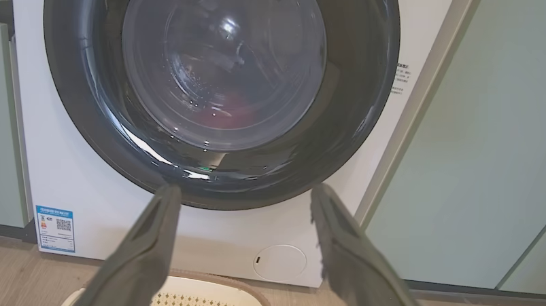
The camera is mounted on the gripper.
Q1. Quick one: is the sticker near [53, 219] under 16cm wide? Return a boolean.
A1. true

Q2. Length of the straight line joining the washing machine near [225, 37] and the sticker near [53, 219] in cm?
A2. 47.6cm

